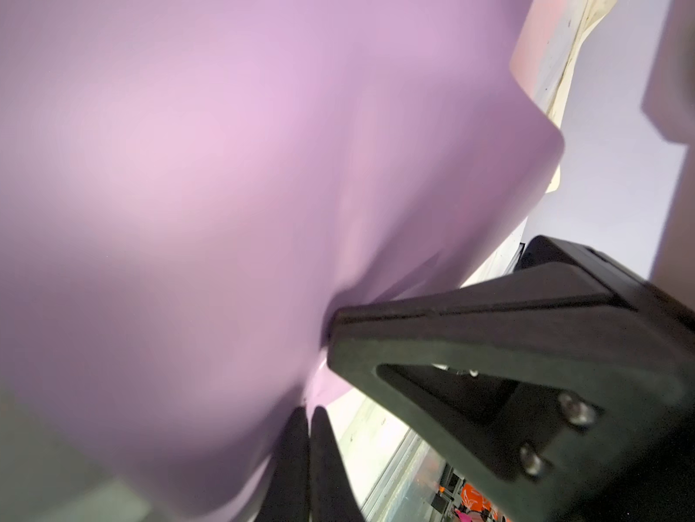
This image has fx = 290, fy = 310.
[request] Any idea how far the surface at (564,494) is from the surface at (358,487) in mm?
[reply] 133
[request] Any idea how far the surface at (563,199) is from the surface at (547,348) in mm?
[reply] 625
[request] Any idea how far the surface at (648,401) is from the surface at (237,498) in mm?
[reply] 107
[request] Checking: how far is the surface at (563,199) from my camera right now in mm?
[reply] 587
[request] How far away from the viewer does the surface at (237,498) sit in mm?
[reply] 86
